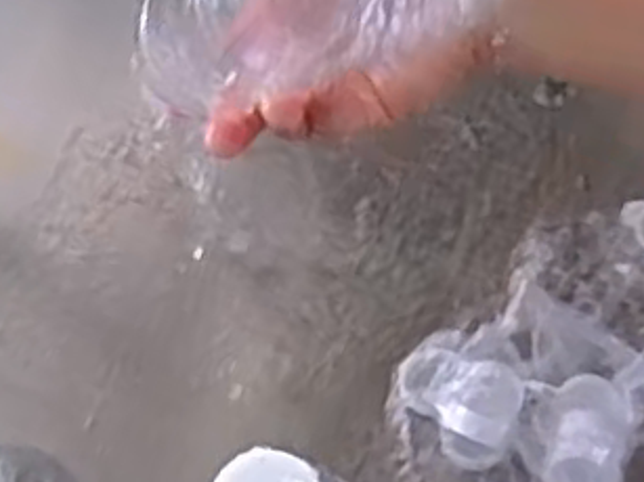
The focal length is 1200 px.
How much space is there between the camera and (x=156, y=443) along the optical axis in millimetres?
567

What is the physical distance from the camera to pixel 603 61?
1.435 ft

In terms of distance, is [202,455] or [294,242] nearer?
[202,455]

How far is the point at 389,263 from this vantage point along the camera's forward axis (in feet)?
1.996

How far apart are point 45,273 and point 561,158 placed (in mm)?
274

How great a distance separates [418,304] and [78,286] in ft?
0.560

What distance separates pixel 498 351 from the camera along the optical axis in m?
0.551

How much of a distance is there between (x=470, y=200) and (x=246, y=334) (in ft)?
0.442

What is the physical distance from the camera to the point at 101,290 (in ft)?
2.023

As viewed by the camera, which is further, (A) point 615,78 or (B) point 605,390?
(B) point 605,390

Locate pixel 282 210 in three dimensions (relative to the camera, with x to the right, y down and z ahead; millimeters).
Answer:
(-20, -16, 626)

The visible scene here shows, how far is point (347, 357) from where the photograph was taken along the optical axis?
583 mm

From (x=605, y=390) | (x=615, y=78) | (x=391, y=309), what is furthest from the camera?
(x=391, y=309)

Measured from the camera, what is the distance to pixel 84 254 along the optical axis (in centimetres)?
62.9

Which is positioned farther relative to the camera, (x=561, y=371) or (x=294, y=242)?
(x=294, y=242)

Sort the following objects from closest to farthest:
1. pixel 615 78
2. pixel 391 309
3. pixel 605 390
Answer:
pixel 615 78 < pixel 605 390 < pixel 391 309

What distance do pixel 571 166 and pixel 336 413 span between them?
18.3 cm

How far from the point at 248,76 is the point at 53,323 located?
0.199 m

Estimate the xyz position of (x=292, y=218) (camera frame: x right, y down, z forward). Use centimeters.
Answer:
(-1.5, -1.1, 62.4)

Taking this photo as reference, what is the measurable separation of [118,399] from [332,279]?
11.7 centimetres

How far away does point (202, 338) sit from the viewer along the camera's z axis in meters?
0.594

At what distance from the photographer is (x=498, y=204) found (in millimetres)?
621

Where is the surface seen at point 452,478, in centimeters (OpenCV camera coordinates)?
(5.9, 10.7, 54.4)
